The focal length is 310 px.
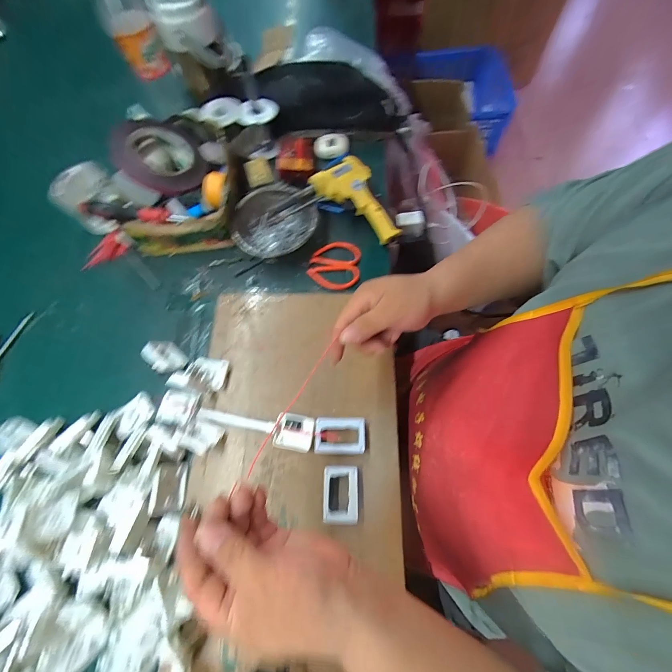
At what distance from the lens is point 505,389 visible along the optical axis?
0.285 meters

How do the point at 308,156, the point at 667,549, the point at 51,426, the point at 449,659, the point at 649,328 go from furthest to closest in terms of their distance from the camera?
the point at 308,156, the point at 51,426, the point at 449,659, the point at 649,328, the point at 667,549

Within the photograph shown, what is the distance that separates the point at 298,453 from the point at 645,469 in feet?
1.031

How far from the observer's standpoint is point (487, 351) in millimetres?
329

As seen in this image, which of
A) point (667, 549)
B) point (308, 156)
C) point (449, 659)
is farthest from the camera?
point (308, 156)

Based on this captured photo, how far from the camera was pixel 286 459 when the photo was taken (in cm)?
38.7

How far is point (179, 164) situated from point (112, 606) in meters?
0.590

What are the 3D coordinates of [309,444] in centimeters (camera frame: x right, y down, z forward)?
(-3.3, 13.5, 38.8)

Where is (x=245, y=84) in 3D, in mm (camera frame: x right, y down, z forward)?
(-150, -418, 519)

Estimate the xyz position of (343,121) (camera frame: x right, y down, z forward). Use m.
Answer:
(0.013, -0.384, 0.559)

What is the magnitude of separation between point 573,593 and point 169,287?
54.6 centimetres

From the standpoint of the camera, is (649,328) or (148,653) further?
(148,653)

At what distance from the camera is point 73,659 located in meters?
0.311

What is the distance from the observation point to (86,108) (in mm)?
575

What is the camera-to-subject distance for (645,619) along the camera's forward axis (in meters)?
0.157

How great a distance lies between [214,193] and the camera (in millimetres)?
476

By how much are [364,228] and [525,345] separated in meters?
0.303

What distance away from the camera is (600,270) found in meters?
0.249

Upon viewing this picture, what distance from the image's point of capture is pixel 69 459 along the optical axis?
1.248ft

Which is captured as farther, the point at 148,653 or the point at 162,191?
the point at 162,191

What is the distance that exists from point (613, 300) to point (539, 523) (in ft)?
0.545

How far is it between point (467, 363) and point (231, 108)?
0.545 m

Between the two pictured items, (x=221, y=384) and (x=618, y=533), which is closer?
(x=618, y=533)
